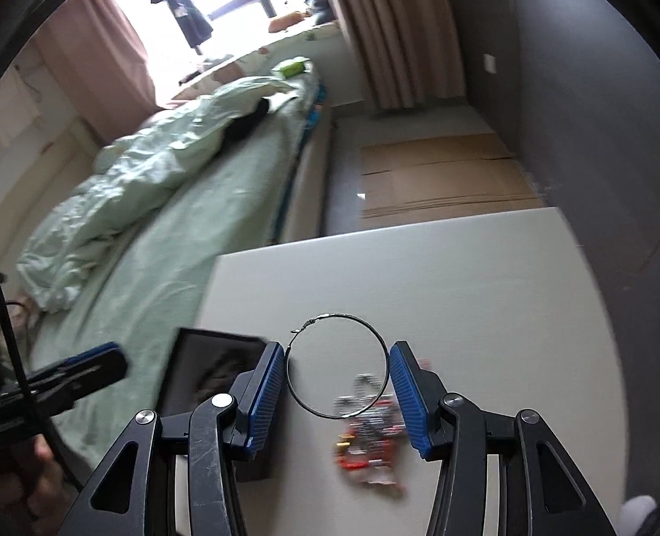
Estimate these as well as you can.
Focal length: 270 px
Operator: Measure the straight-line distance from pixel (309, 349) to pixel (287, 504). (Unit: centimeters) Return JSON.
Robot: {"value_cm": 14.0}
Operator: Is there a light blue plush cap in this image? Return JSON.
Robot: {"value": false}
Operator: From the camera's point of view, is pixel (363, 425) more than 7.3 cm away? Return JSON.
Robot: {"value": true}
